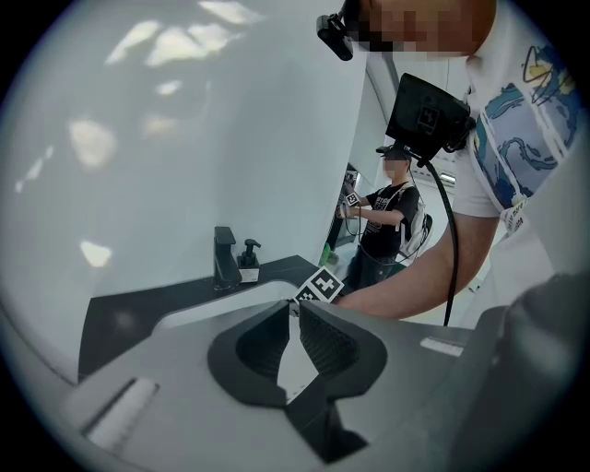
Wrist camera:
Prompt: How far off is the spot at pixel (312, 262) from whoever took this picture?
A: 21 inches
B: 34 inches
Response: B

Prompt: Relative to the camera, is the spot at pixel (191, 262) nearer than the spot at pixel (311, 249)?
A: No
B: Yes
Response: B

Prompt: Give me the depth of the spot at pixel (208, 158).
A: 12 inches
B: 20 inches
Response: A

Prompt: If I'm looking through this camera, how far away is the spot at pixel (353, 241)?
A: 48 inches
B: 82 inches
Response: B

Prompt: Measure how far the spot at pixel (208, 158) and the spot at pixel (311, 249) are from each other.
A: 26 inches
B: 44 inches
Response: A

Prompt: Could you estimate how far the spot at pixel (266, 122) is from the camera?
A: 14 inches
B: 8 inches
C: 25 inches
Response: A

Prompt: I'd like the distance from the camera to the spot at pixel (304, 233).
A: 54 inches
B: 105 inches
C: 28 inches
D: 14 inches
Response: C

Prompt: If you stretched a string from the spot at pixel (312, 262) straight to the spot at pixel (266, 122), how long would it be?
A: 60 inches
B: 30 inches
C: 15 inches
Response: B

